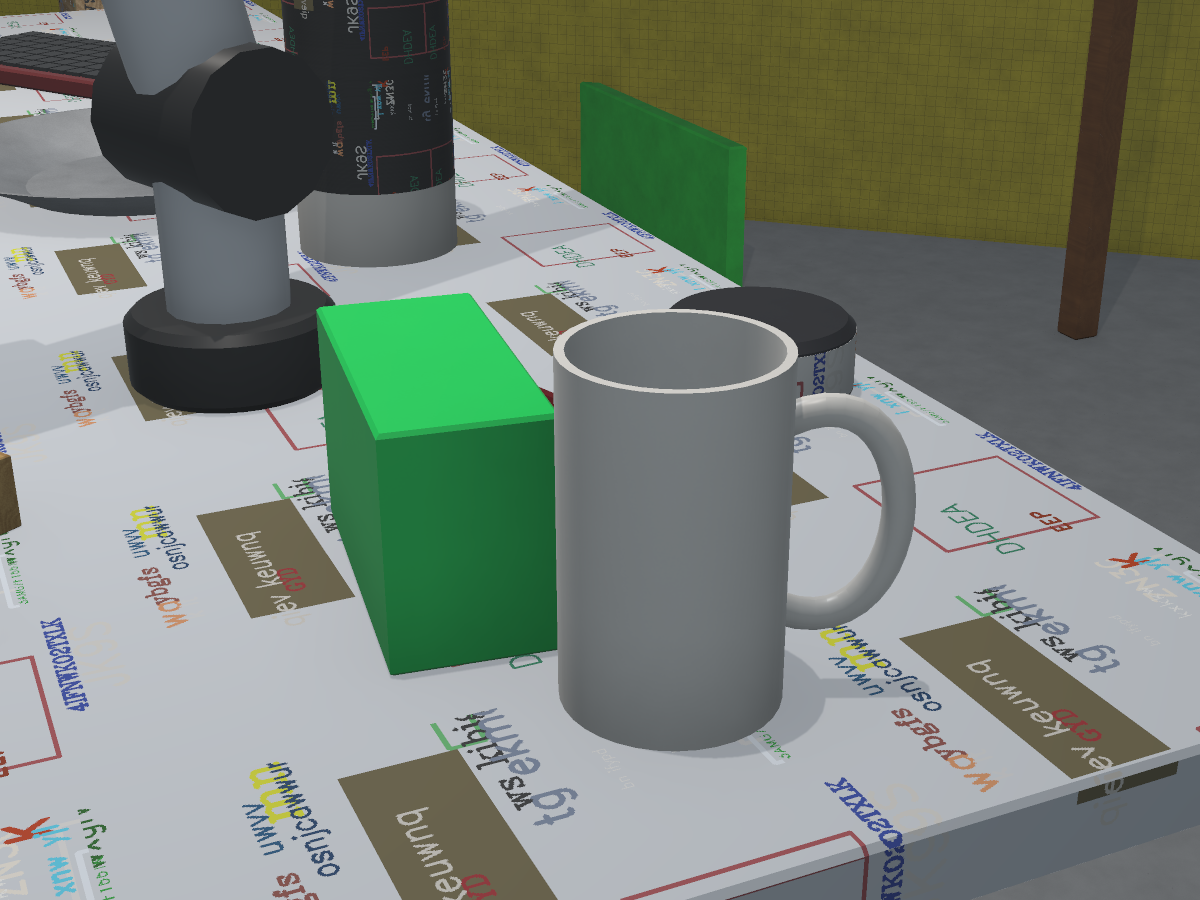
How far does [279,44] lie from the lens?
5.011 ft

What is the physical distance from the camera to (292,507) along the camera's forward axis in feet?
2.070

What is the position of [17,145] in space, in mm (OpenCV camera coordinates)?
(-384, -201, 1105)

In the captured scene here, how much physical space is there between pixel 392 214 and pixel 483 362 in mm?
377

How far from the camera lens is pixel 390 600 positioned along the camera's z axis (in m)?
0.508

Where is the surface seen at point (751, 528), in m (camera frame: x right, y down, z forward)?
(0.042, 0.022, 0.460)

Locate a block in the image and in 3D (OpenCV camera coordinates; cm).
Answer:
[440,480], at (-4.7, 0.9, 49.7)

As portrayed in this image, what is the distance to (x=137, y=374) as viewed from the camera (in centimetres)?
72.4

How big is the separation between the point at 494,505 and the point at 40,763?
0.490ft

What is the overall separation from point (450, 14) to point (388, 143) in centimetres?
277.0

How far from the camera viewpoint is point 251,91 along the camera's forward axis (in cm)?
67.4

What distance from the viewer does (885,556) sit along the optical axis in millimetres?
490

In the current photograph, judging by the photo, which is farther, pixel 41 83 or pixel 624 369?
pixel 41 83

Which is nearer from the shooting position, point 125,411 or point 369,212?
point 125,411

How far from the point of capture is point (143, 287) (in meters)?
0.876

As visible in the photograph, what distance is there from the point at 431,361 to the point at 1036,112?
9.497ft

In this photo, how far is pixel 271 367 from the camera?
0.711 m

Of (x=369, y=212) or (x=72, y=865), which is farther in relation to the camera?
(x=369, y=212)
